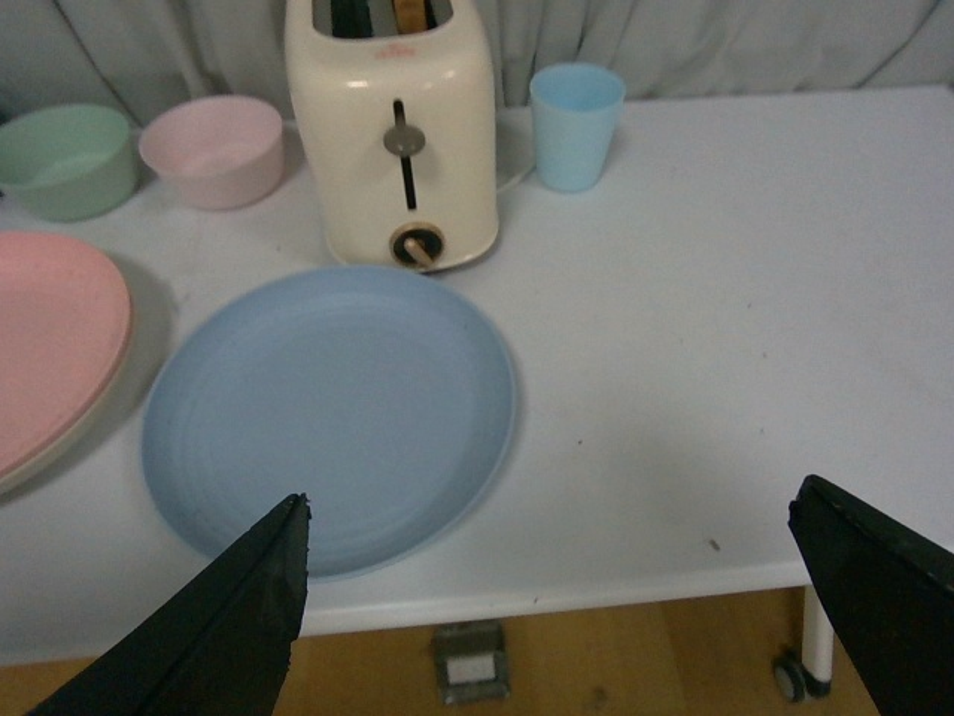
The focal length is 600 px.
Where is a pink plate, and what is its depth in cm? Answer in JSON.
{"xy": [64, 294], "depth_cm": 43.9}
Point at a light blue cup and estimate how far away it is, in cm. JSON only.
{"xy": [574, 96], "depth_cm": 50.6}
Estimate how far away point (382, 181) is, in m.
0.376
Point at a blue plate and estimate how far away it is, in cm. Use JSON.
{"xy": [349, 387], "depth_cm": 39.5}
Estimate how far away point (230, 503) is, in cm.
34.5
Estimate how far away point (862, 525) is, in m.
0.083
